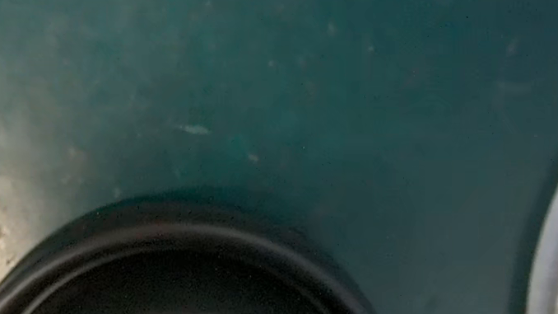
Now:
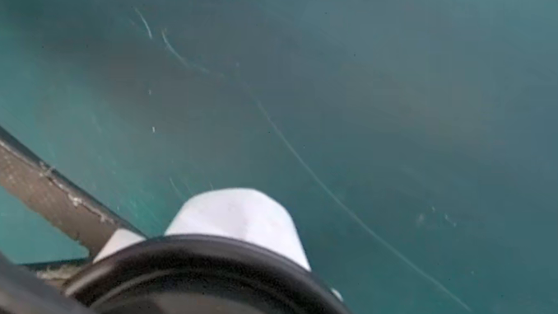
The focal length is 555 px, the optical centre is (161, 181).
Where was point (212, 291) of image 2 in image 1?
moved
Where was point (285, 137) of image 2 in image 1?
out of view
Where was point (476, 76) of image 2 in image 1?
out of view
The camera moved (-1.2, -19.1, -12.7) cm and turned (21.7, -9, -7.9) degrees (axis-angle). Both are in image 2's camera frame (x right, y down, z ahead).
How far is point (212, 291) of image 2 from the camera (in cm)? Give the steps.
In image 1: it moved, so can't triangulate
Estimated depth ≈ 8.9 cm
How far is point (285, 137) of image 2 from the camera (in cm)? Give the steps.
In image 1: out of view, so can't triangulate
Estimated depth ≈ 26.9 cm
